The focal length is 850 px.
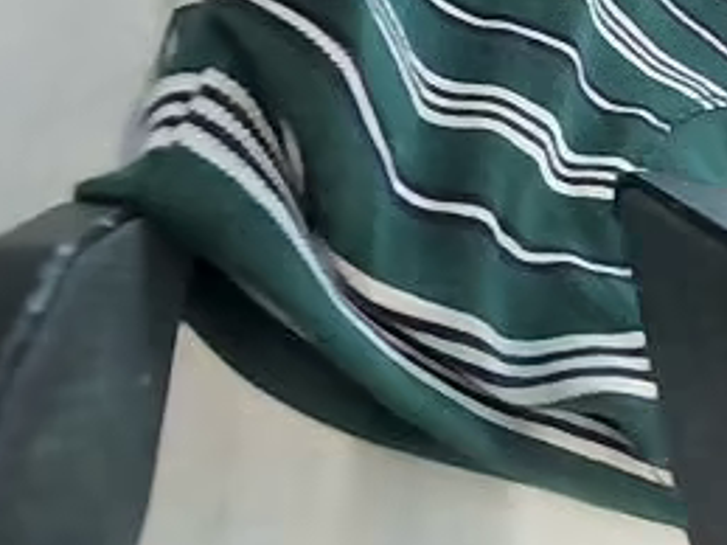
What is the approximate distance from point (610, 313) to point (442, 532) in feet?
0.14

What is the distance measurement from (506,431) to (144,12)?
0.08 metres

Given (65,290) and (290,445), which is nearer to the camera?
(65,290)

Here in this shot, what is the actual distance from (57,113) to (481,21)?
0.08 m

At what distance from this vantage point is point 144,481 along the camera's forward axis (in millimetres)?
86

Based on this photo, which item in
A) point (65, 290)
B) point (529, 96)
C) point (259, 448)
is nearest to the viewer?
point (65, 290)

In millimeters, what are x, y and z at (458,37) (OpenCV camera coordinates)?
(17, -42, 149)

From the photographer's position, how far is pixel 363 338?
0.365ft

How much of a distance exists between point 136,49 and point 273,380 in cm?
4.7

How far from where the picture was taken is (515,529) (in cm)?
12.4

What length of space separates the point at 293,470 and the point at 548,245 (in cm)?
5.7

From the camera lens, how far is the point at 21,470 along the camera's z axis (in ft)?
0.21

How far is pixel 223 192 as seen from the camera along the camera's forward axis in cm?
9.7

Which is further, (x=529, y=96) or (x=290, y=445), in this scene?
(x=529, y=96)

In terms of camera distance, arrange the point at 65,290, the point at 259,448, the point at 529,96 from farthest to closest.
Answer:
the point at 529,96 → the point at 259,448 → the point at 65,290

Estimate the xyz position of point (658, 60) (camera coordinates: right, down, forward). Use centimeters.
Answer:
(6.7, -4.8, 18.8)

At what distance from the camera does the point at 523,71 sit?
0.515 ft

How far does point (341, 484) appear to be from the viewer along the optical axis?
111 mm

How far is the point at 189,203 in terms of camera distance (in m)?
0.10

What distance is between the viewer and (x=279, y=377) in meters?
0.11

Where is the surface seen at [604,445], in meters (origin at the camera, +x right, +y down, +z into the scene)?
(0.036, 0.026, 0.132)

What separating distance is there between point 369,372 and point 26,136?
52 mm
